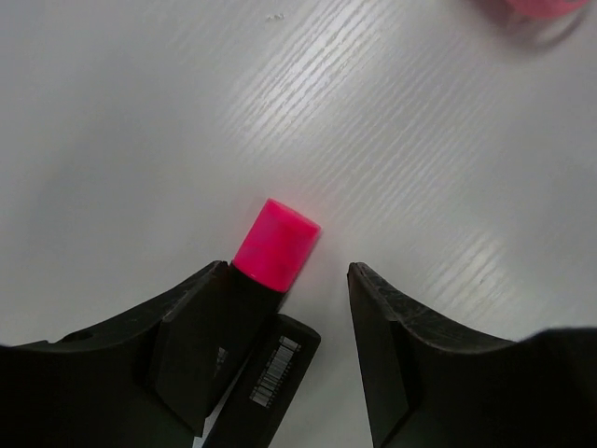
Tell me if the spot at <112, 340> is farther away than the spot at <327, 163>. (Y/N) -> N
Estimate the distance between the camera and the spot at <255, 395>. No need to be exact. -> 6 inches
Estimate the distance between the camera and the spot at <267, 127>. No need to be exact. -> 6 inches
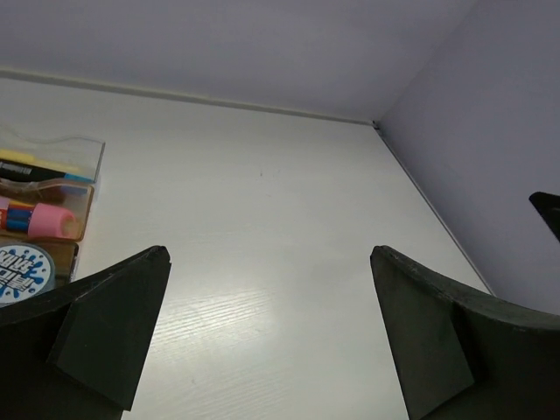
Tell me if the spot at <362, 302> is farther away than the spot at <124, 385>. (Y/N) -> Y
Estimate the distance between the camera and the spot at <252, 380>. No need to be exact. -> 16 inches
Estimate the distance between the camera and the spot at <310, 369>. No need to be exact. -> 18 inches
